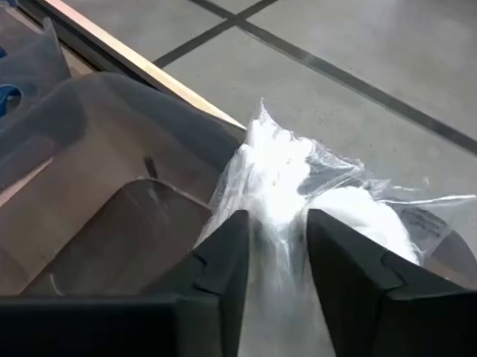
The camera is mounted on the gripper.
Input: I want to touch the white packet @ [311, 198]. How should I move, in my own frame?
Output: right: 1.0 centimetres, up: 0.7 centimetres, forward: 0.8 centimetres
